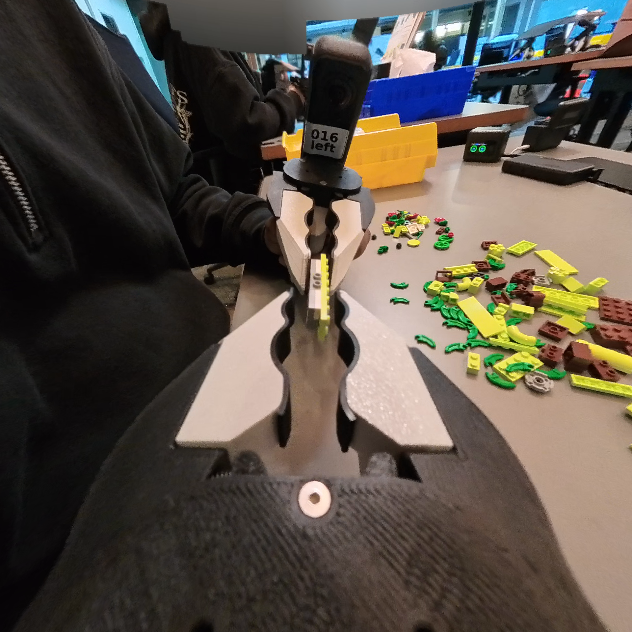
The spot at <19, 452> is how far from the spot at <342, 412>?
(A) 10 centimeters (B) 16 centimeters (C) 44 centimeters (D) 27 centimeters

(B) 16 centimeters

The spot at <114, 190> is how far from the spot at <344, 133>?
(A) 34 centimeters (B) 11 centimeters (C) 19 centimeters

(C) 19 centimeters

The spot at <252, 596> is how far from the spot at <346, 259>?
(A) 9 centimeters (B) 17 centimeters (C) 5 centimeters

(B) 17 centimeters

Which is at less depth: the spot at <19, 452> or the spot at <344, 133>?
(A) the spot at <19, 452> (B) the spot at <344, 133>

(A) the spot at <19, 452>

what is distance of the spot at <114, 190> to the camera
(A) 33 centimeters (B) 20 centimeters

(B) 20 centimeters

Work out whether the spot at <342, 412> or the spot at <346, 259> is the more distant one.
(A) the spot at <342, 412> (B) the spot at <346, 259>

(B) the spot at <346, 259>

Guess how far the spot at <252, 596> is from the lens. No need to be exact.

4 centimeters.

Tell me the distance from the camera to the spot at <270, 427>.
(A) 15 centimeters (B) 7 centimeters

(B) 7 centimeters

